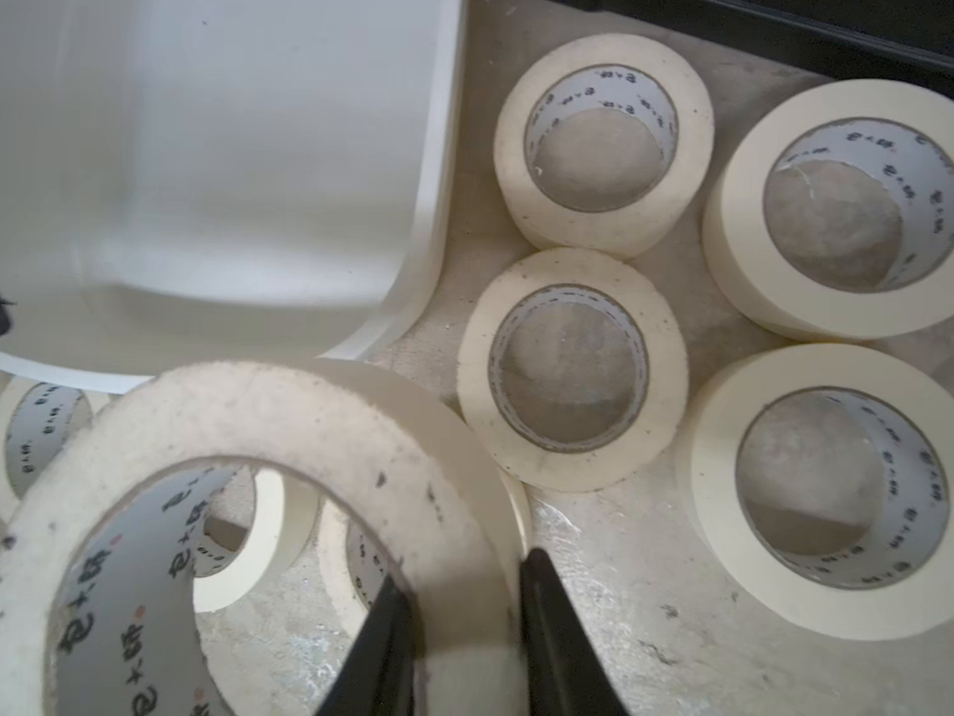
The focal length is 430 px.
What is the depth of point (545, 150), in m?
0.28
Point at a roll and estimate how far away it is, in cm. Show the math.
Pixel: (623, 73)
Edges: (590, 248), (616, 34)
Apparent size = sqrt((616 - 590)^2 + (248 - 34)^2) = 216 px
Real size: about 11.3 cm
Distance = focal length * real size / apparent size = 430 * 11.3 / 216 = 22.5 cm
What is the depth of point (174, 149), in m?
0.34
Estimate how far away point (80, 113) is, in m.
0.33
